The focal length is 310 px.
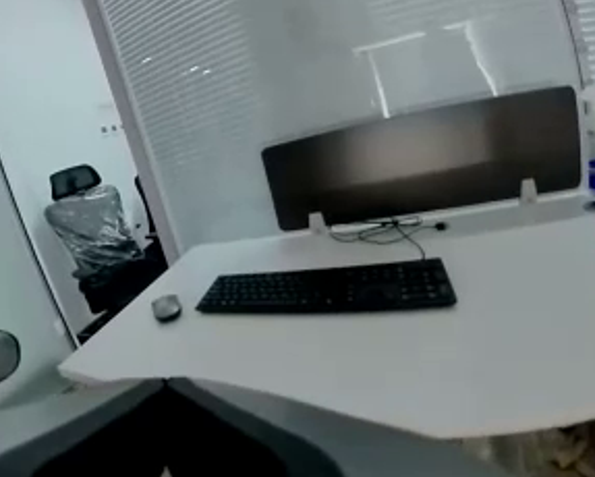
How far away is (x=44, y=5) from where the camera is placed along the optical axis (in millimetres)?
1588

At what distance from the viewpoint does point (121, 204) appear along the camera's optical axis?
1772 mm

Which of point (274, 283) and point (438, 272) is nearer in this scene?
point (438, 272)

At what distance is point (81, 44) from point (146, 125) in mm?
2171

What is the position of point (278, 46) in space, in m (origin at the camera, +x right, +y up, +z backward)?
(-0.017, 0.496, -0.761)

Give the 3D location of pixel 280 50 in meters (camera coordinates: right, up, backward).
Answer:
(-0.013, 0.485, -0.765)

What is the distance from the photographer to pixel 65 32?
71.07 inches

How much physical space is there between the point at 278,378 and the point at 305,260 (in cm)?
36.5

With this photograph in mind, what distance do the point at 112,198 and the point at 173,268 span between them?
49.24 inches

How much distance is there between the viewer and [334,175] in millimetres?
817

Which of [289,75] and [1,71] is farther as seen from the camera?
[1,71]

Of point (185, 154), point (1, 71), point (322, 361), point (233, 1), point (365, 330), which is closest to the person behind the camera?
point (322, 361)

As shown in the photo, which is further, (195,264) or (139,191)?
(139,191)

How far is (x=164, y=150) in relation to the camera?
908 mm

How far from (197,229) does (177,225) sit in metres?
0.08

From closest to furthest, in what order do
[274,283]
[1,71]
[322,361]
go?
[322,361]
[274,283]
[1,71]

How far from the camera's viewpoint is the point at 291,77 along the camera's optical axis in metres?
0.79

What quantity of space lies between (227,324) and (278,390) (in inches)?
7.34

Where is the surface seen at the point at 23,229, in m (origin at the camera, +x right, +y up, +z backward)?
(-1.364, 0.039, -1.165)

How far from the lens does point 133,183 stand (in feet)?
7.93

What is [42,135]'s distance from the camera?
5.076ft

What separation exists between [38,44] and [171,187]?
2.04 metres

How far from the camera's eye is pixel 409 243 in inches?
28.08
